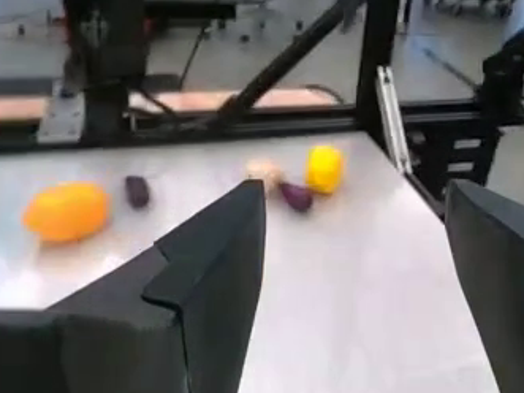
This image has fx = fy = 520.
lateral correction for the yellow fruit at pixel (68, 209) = left
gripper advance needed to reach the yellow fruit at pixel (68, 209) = 0.33m
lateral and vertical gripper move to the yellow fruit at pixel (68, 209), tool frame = 0.24m left, then 0.19m down
